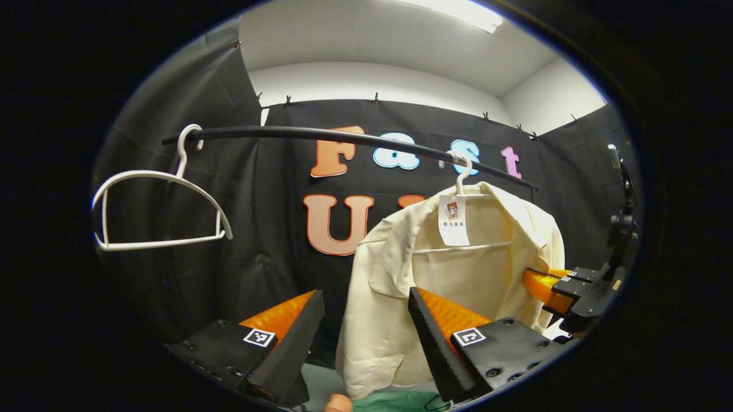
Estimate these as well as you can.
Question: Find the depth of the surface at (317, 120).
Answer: ~89.8 cm.

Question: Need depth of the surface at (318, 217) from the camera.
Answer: ~80.2 cm.

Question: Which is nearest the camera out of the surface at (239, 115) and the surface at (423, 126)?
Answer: The surface at (239, 115).

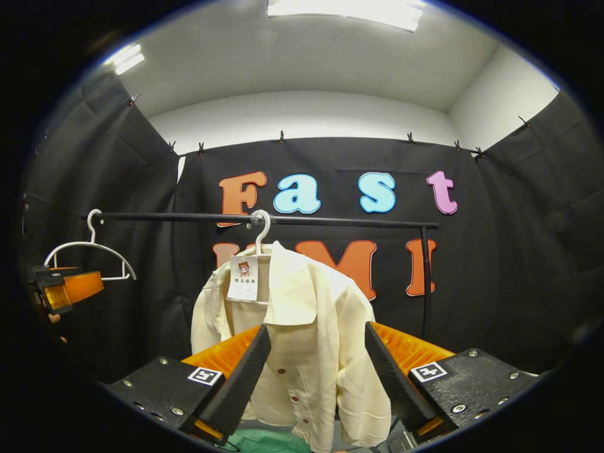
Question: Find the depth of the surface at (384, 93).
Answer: ~176.8 cm.

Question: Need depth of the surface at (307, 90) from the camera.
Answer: ~181.9 cm.

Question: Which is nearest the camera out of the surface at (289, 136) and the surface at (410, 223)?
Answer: The surface at (410, 223).

